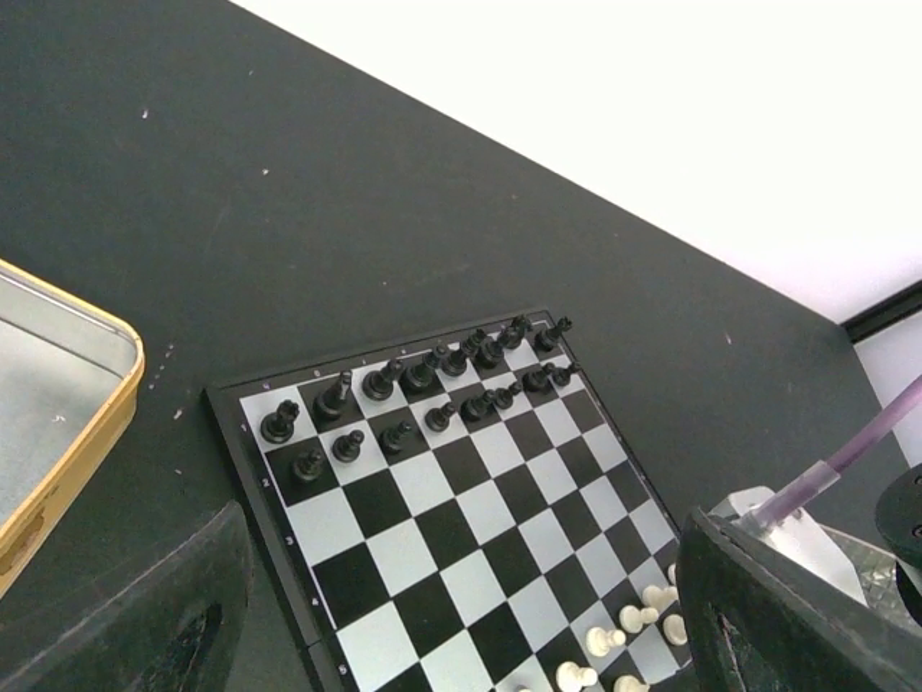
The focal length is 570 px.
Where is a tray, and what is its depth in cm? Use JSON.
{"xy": [72, 361], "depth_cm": 28.3}
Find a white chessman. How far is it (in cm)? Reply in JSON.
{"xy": [631, 616], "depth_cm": 35.0}
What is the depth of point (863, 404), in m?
0.735
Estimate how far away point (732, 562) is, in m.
0.076
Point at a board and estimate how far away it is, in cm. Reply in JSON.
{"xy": [458, 561], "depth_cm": 31.8}
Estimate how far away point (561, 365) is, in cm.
44.8
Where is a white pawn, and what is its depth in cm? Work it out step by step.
Location: (600, 640)
Opposite edges: (587, 642), (624, 642)
Size in pixels = 624 - 587 = 37 px
Real size ≈ 2.2 cm
Distance from the camera = focal length · real size / size in pixels = 570 · 2.2 / 37 = 33.9 cm
